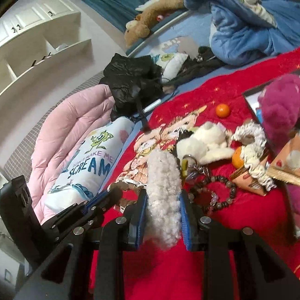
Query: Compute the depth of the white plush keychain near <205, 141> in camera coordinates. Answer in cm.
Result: I'd say 23.2 cm.
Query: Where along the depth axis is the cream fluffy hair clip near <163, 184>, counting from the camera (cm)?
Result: The cream fluffy hair clip near <163, 184> sits about 11.1 cm away.
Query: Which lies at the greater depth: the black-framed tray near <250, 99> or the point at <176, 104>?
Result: The point at <176, 104> is farther.
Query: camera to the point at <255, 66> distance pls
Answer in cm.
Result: 35.3 cm from the camera.
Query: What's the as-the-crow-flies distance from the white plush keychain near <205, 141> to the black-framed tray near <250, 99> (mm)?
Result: Somewhere around 167 mm.
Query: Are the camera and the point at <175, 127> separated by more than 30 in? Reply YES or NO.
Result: NO
